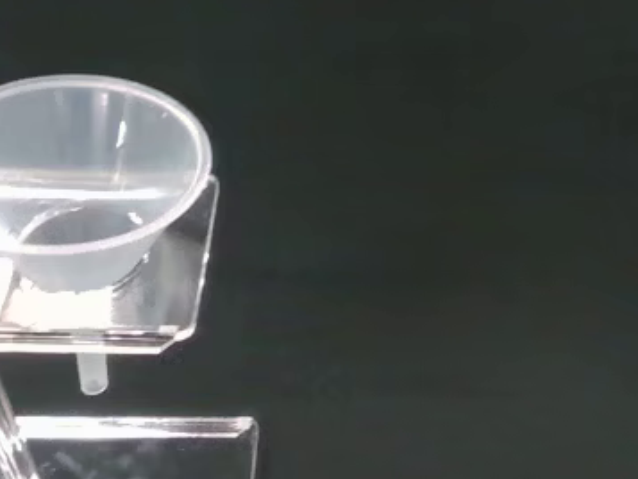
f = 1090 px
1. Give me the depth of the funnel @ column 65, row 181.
38 centimeters
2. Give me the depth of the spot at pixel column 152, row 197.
37 centimeters
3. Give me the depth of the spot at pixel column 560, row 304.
58 centimeters
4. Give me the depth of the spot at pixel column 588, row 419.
53 centimeters
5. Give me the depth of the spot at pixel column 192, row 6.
78 centimeters
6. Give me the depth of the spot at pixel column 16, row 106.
37 centimeters
